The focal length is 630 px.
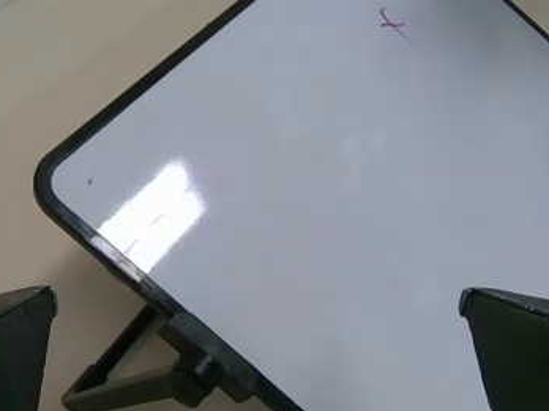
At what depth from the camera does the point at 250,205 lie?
21.0cm

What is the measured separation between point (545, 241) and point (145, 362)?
0.588 ft

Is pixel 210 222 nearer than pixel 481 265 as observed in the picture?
Yes

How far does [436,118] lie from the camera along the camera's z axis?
27.5 centimetres

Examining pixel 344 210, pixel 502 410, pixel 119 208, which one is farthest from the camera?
pixel 344 210

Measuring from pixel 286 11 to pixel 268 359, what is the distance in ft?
0.471

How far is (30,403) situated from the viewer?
8.5 centimetres

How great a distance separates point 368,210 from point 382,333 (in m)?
0.047

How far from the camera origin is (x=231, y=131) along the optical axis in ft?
0.720

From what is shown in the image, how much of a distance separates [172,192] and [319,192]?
5.6cm

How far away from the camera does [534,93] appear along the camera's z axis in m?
0.317

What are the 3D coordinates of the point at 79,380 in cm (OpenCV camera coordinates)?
(-8.6, 7.8, 26.4)

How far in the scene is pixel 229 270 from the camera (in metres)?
0.195

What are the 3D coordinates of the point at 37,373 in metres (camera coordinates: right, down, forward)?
(-0.036, 0.026, 0.090)

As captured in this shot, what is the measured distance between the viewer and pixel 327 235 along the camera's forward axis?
8.67 inches

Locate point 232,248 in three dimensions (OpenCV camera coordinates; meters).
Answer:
(-0.014, 0.014, 0.199)

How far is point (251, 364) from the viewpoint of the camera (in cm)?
18.4

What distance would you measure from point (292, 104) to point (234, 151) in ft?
0.118

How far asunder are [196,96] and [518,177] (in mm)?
150

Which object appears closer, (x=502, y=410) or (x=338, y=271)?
(x=502, y=410)

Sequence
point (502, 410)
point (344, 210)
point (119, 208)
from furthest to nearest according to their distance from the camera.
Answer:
point (344, 210) → point (119, 208) → point (502, 410)

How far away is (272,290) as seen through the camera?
0.200 meters

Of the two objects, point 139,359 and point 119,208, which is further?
point 139,359
